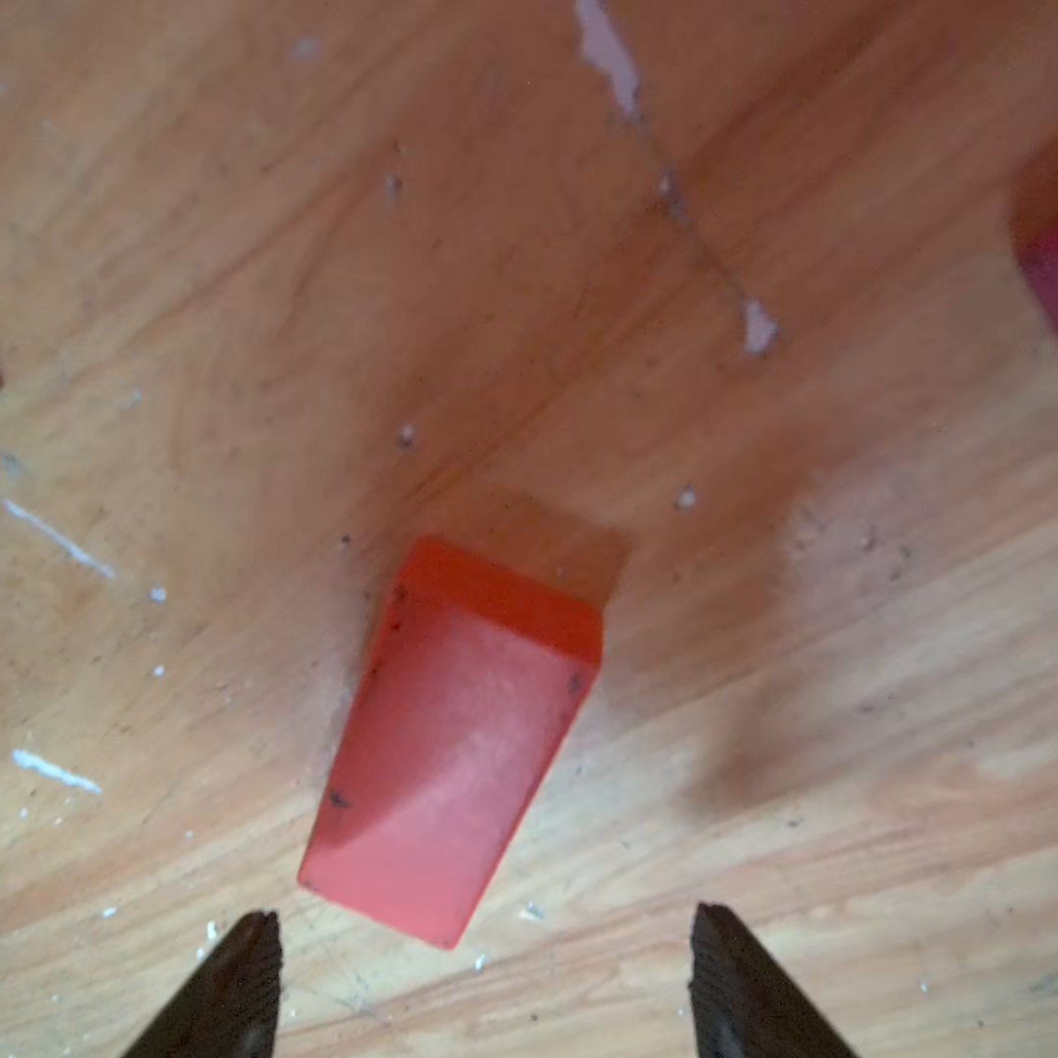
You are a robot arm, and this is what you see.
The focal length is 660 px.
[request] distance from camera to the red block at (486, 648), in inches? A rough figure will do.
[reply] 4 inches
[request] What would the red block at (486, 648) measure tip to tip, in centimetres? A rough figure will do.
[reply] 6 centimetres
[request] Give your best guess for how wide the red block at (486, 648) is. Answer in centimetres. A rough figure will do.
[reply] 3 centimetres
